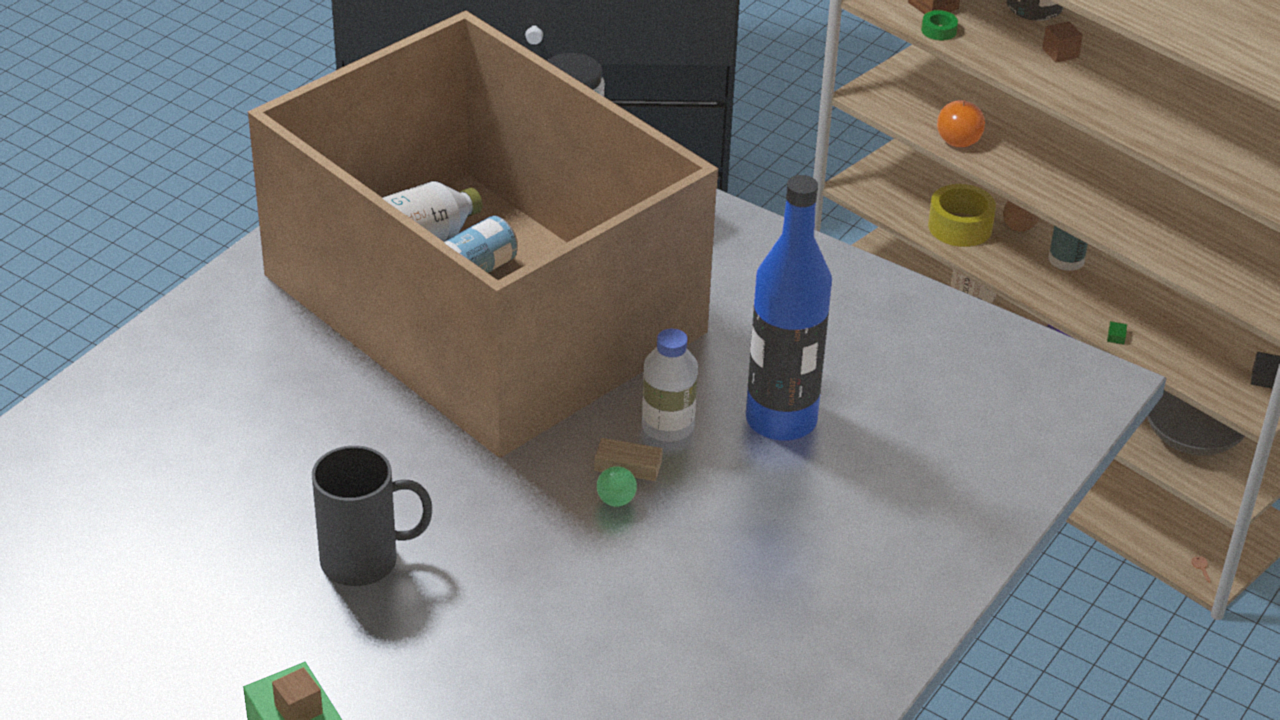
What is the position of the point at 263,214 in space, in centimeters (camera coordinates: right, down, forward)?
(-40.9, -15.8, 249.5)

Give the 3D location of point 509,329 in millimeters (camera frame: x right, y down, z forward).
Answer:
(-128, -30, 2247)

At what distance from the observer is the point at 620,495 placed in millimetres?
2273

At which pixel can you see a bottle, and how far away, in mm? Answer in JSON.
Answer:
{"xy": [790, 324], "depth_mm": 2275}

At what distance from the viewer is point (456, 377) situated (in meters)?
2.337

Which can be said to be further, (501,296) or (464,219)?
(464,219)

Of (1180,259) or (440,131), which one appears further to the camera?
(1180,259)

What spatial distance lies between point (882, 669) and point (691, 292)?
50.0 cm

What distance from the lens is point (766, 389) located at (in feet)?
7.676

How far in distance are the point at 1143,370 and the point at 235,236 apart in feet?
6.826

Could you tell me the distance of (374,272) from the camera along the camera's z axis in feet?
7.766

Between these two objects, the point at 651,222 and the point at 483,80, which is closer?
the point at 651,222

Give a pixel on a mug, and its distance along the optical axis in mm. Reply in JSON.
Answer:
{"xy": [360, 514], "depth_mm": 2144}

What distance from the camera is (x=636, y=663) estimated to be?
214.0 cm

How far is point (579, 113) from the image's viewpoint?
2.482 meters

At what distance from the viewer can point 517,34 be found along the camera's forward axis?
3708 millimetres

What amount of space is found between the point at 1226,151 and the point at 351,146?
1290 mm

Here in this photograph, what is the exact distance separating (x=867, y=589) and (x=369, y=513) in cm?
48.4

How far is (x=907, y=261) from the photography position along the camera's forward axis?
3808 millimetres
